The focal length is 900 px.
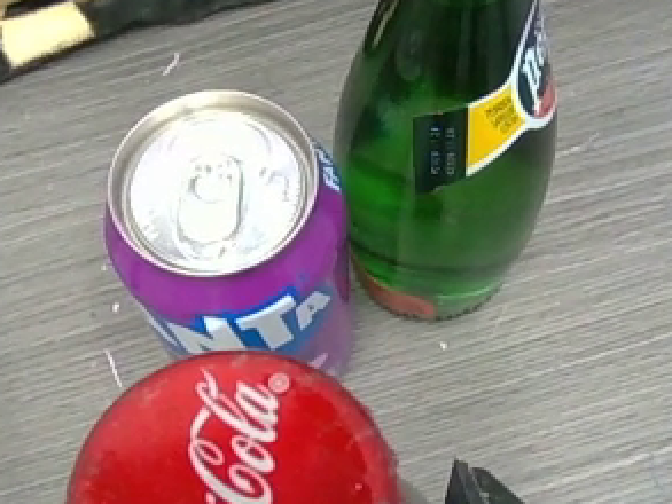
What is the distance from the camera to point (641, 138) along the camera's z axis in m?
0.37

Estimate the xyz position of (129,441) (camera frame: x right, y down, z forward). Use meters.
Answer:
(-0.022, 0.020, 0.094)

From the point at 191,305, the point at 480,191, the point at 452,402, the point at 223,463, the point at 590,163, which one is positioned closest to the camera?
the point at 223,463

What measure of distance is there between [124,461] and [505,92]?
16.4 cm

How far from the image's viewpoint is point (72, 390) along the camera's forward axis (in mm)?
328

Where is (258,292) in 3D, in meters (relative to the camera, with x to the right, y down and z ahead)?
(-0.019, 0.010, 0.226)

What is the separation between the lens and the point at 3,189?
14.48 inches

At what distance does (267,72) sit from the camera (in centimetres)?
38.8

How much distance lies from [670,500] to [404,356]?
0.344 ft

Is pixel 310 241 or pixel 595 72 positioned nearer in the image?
pixel 310 241

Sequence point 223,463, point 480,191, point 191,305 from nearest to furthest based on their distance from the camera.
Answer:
1. point 223,463
2. point 191,305
3. point 480,191

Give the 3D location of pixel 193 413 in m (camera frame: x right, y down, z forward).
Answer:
(-0.015, 0.017, 0.094)

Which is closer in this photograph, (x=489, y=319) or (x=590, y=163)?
(x=489, y=319)

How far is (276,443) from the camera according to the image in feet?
0.30

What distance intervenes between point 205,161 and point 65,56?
0.19 metres

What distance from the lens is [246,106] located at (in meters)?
0.24

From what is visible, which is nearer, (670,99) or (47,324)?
(47,324)

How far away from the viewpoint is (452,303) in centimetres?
31.3

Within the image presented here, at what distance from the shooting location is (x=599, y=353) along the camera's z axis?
12.84 inches

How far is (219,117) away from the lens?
0.24m

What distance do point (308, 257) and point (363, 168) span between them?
42 millimetres
